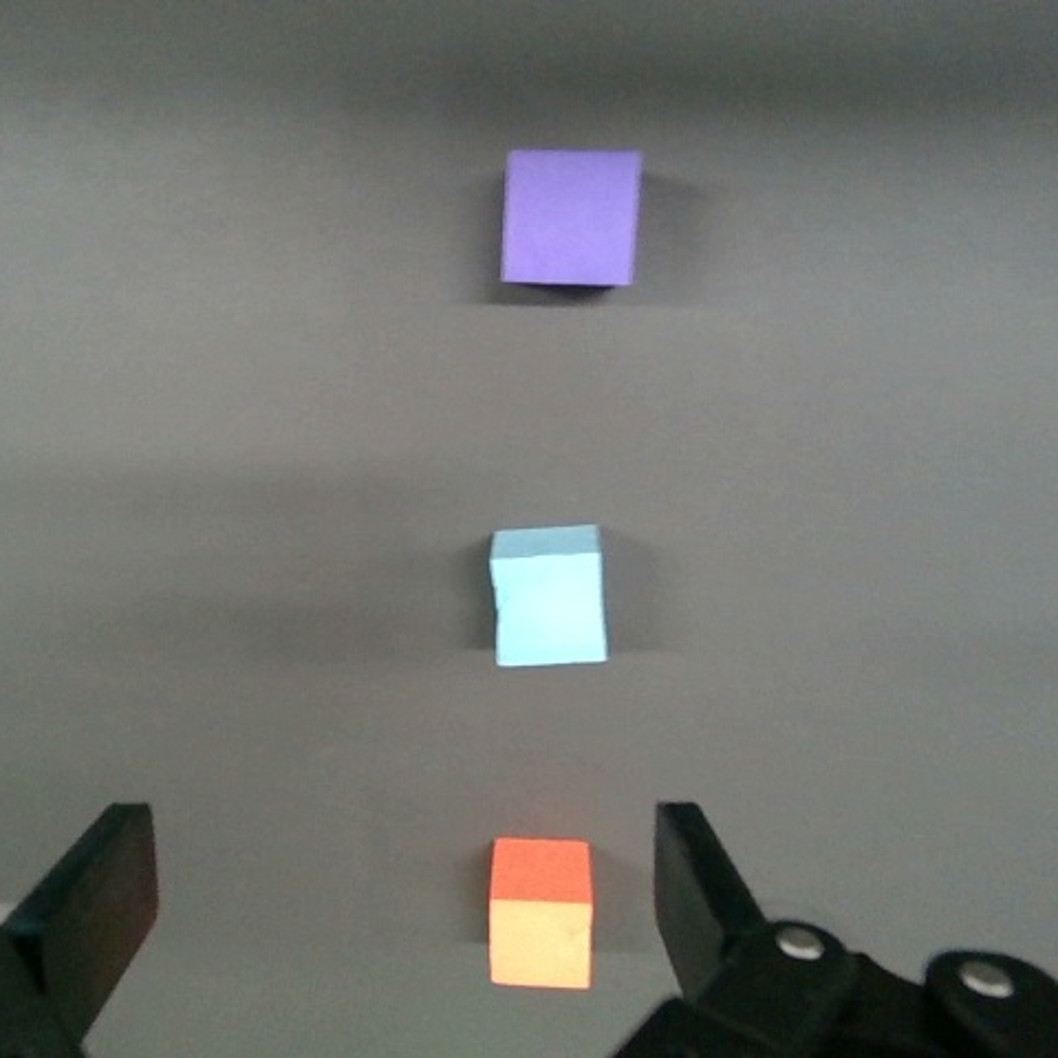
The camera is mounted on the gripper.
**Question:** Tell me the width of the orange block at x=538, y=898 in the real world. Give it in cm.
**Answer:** 6.1 centimeters

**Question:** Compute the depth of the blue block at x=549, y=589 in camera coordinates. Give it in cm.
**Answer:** 45.5 centimeters

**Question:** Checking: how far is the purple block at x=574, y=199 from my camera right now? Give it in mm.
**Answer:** 399 millimeters

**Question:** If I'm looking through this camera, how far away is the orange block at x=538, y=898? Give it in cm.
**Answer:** 51.3 centimeters

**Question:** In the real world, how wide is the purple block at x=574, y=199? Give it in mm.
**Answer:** 61 millimeters

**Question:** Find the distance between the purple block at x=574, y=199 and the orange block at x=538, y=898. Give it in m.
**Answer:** 0.394 meters

